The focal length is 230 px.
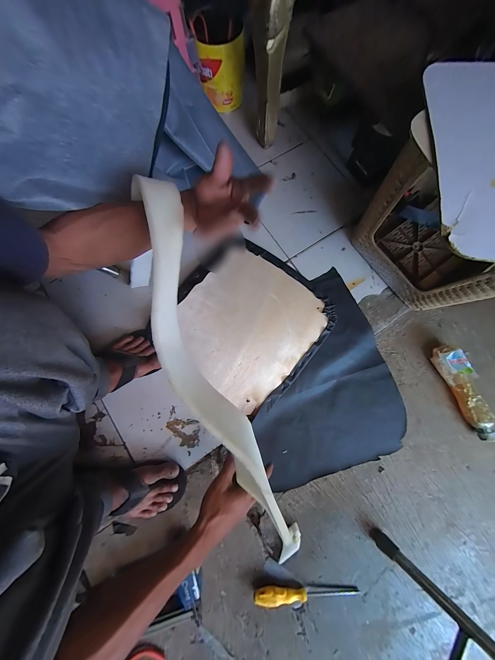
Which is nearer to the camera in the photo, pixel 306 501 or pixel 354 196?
pixel 306 501

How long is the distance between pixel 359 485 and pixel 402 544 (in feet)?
0.450

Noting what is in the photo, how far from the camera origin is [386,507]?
0.532 m

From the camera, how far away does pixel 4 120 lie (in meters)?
0.241

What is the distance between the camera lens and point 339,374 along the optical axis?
59.1 centimetres

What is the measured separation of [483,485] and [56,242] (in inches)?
38.08

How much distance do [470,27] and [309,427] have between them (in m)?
0.888

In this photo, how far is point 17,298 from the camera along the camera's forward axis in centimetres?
20.3

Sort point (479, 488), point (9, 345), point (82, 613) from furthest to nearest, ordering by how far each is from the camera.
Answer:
point (479, 488), point (82, 613), point (9, 345)

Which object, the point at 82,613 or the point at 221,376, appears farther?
the point at 221,376

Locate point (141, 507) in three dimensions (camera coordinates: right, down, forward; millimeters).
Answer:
(-223, 374, 507)

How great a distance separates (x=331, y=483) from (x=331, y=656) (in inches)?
12.24

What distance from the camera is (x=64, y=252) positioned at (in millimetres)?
326

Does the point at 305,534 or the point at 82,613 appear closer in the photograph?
the point at 82,613

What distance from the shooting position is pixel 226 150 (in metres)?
0.265

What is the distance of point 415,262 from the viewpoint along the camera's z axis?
629mm

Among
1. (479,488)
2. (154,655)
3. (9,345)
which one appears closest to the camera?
(9,345)

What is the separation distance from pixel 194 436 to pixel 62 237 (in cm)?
46.2

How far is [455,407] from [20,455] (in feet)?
2.828

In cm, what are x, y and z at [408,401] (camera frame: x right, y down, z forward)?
(40.6, 17.5, 57.6)

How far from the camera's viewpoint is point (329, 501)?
535 millimetres

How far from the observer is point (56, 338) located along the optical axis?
22.3 centimetres

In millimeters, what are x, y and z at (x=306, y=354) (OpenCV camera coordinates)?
(148, 57, 567)
